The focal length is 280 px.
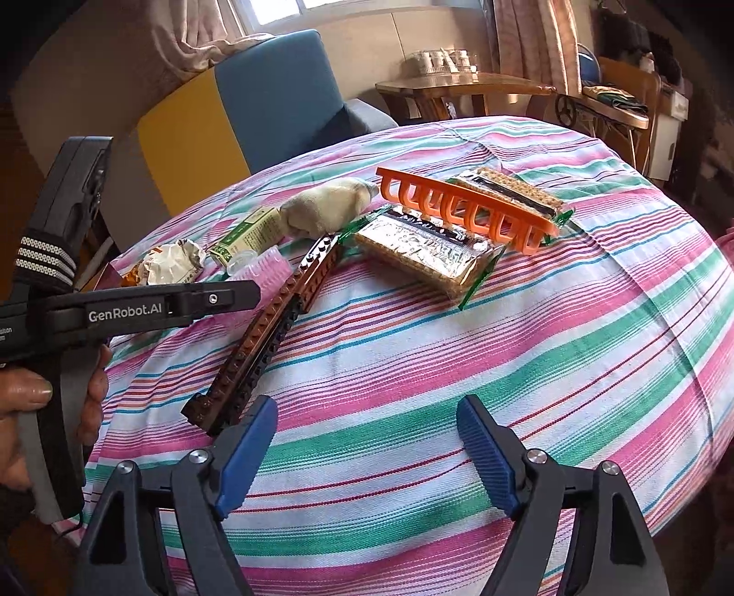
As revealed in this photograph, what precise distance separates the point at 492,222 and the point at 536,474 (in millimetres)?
134

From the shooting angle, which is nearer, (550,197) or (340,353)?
(340,353)

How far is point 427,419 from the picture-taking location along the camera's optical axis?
0.387 ft

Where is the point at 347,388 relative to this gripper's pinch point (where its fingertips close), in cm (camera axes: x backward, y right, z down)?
(-0.9, -1.1, -0.3)

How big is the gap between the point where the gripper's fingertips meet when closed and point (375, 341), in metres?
0.035

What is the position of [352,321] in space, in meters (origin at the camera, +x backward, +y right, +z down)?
(-0.163, -0.008, 0.000)

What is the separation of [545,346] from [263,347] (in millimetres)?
149

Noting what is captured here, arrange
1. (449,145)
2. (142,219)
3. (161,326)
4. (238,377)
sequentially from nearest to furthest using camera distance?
(161,326) < (238,377) < (449,145) < (142,219)

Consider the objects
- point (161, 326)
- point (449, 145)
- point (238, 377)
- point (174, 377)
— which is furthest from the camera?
point (449, 145)

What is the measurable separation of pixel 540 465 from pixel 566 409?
53 millimetres

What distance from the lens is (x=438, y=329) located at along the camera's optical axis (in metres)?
0.146

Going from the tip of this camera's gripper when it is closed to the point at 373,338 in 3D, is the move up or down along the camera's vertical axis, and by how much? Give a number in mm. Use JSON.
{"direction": "up", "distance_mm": 28}

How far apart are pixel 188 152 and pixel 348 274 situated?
985 millimetres

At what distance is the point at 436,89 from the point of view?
544 millimetres

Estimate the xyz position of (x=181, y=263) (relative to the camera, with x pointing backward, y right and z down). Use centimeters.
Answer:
(-23.7, -18.6, -5.9)

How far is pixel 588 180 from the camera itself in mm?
199

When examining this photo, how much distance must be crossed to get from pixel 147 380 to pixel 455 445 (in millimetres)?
230

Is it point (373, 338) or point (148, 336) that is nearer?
point (373, 338)

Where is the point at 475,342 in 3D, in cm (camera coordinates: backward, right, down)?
(-13.6, 5.5, 1.0)

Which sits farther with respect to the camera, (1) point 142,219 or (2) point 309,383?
(1) point 142,219

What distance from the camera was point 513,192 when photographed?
0.600 ft

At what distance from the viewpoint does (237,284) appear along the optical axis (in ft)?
0.498

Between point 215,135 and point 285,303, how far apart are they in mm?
947

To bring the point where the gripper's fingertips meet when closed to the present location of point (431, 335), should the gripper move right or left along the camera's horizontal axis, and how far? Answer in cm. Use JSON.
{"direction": "right", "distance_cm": 3.3}

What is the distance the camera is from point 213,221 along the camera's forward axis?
0.336 meters

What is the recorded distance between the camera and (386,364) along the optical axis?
0.141m

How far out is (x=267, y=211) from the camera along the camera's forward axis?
0.237 meters
